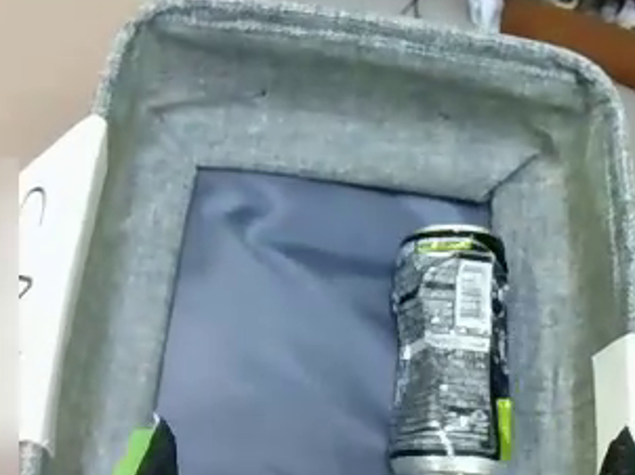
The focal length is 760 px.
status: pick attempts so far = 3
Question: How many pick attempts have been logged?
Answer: 3 pick attempts have been logged so far.

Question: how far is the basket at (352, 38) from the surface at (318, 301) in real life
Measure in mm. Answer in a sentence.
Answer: They're about 125 mm apart.

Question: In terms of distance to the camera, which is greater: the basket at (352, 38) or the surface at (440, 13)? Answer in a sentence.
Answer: The surface at (440, 13) is the more distant one.

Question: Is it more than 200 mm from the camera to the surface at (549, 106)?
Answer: yep

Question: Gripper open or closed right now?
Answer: Looks open

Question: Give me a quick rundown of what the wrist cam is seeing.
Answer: The camera is looking down into a grey fabric bin with a dark blue-grey bottom. A dented black can with some lime green on it lies along the right side. White labels or cards sit at the left and right edges of the view.

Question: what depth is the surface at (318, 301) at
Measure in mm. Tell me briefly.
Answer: Close to 365 mm.

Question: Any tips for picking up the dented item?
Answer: Grip gently across its sides

